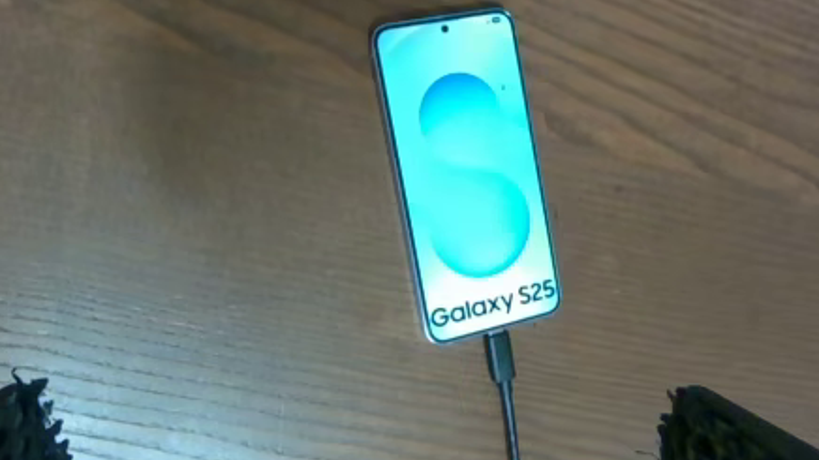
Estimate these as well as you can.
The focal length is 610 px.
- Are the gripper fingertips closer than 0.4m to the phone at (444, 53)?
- yep
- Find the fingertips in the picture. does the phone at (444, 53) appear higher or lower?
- higher
